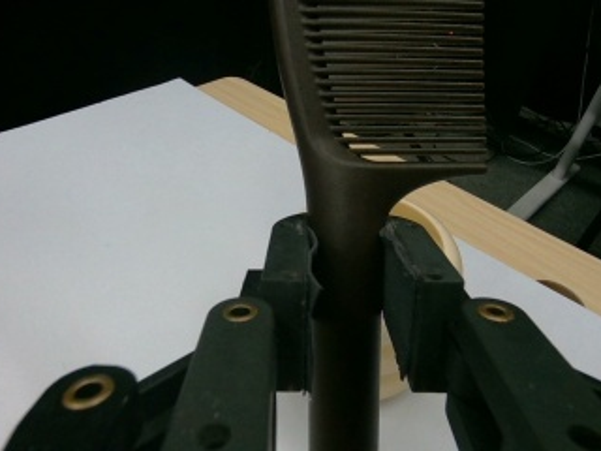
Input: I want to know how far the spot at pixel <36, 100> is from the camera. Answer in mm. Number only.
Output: 952
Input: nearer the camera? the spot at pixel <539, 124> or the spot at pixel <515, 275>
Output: spot at pixel <515, 275>
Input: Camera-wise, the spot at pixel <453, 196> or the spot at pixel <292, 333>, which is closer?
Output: spot at pixel <292, 333>
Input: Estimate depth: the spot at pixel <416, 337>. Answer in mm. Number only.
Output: 74
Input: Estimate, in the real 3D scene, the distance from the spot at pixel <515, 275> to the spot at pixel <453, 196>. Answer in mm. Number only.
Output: 130
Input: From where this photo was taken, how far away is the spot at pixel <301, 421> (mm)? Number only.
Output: 247
